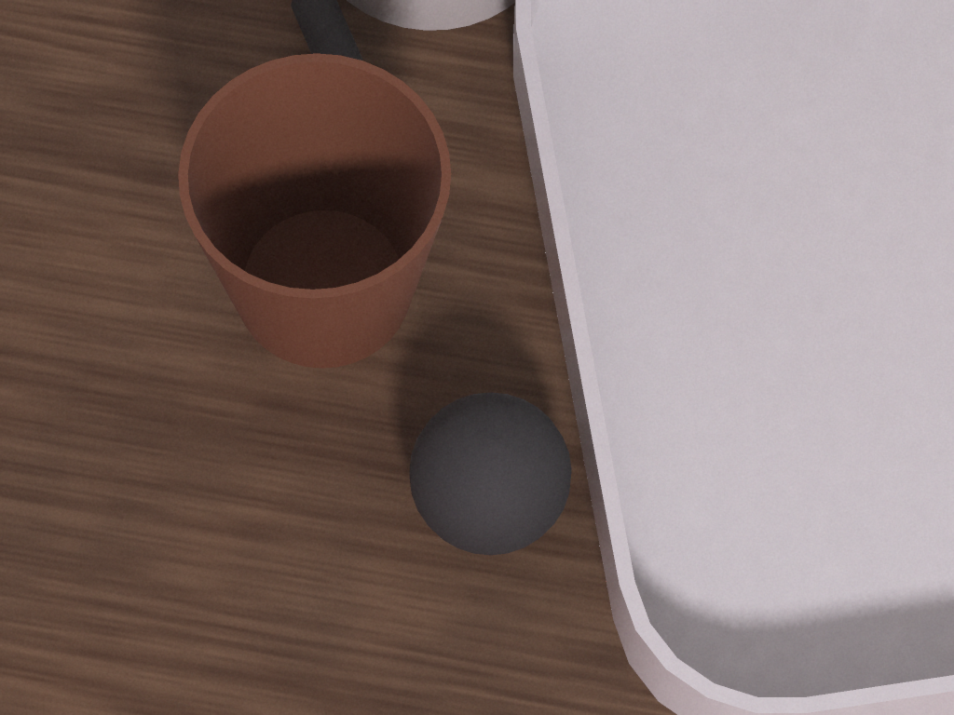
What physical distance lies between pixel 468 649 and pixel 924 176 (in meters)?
0.23

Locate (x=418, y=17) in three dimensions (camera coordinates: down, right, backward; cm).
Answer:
(-11.9, -2.0, -107.5)

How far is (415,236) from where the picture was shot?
1015mm

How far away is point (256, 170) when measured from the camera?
40.04 inches

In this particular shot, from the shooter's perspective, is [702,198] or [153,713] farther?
[702,198]

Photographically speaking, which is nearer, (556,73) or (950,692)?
(950,692)

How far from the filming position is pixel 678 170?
1.06 meters

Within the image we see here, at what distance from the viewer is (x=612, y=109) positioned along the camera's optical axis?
1.07 metres

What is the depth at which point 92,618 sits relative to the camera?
3.271 feet

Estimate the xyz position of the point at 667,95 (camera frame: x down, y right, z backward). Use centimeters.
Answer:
(-9.1, 6.6, -107.1)

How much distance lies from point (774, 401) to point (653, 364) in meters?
0.04

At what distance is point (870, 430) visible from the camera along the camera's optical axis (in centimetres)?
102.3

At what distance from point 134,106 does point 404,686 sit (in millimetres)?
230

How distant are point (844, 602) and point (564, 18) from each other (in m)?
0.23

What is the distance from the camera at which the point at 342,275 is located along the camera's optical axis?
104.1 cm

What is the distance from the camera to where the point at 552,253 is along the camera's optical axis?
3.369ft
